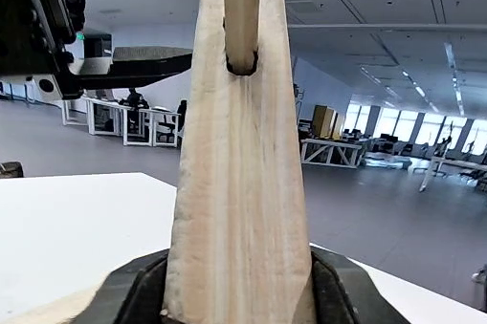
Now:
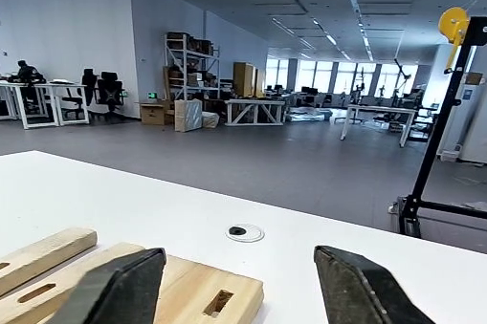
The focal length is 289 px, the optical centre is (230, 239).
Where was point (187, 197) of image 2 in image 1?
hidden
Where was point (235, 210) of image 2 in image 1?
hidden
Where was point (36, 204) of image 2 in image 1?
[140, 223]
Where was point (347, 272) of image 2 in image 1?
on the gripper
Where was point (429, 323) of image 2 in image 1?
on the gripper
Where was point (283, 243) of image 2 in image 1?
hidden
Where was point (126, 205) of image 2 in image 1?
hidden
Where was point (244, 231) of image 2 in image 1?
hidden
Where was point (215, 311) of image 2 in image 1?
out of view
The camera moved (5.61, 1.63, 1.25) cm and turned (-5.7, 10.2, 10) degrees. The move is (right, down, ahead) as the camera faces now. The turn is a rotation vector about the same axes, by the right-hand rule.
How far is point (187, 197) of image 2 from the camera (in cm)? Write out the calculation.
Same point in image 1: hidden, so can't triangulate
Depth ≈ 54.6 cm
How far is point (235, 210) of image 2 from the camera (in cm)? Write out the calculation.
Same point in image 1: hidden, so can't triangulate
Depth ≈ 50.4 cm
